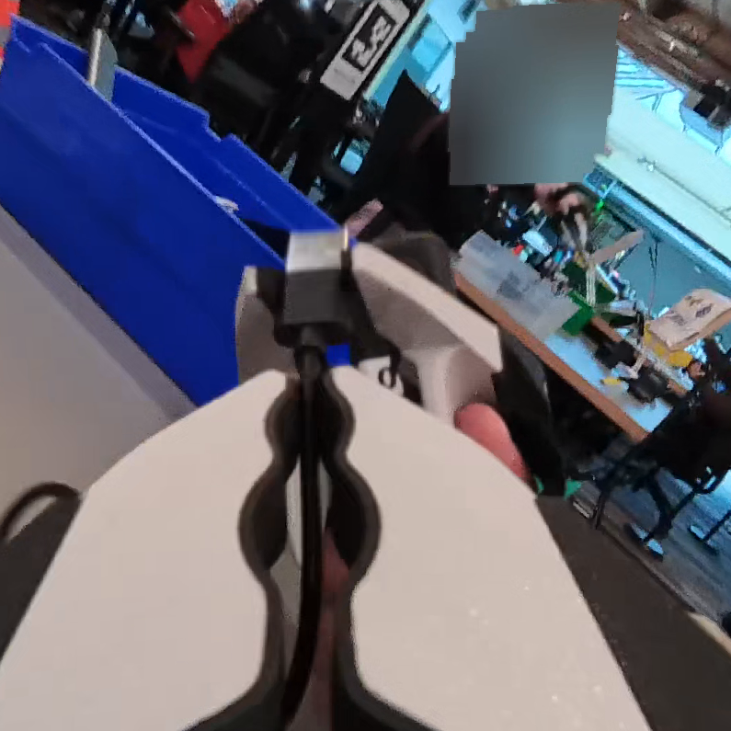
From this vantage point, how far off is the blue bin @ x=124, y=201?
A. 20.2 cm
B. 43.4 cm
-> B
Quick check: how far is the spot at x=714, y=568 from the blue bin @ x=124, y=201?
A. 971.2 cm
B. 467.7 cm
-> B
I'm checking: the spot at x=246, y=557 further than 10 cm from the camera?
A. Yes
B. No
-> B
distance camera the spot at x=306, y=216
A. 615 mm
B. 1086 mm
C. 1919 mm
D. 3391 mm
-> A
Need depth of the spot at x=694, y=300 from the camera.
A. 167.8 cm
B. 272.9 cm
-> B
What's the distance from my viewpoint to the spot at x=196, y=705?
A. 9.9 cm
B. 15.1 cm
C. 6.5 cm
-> C
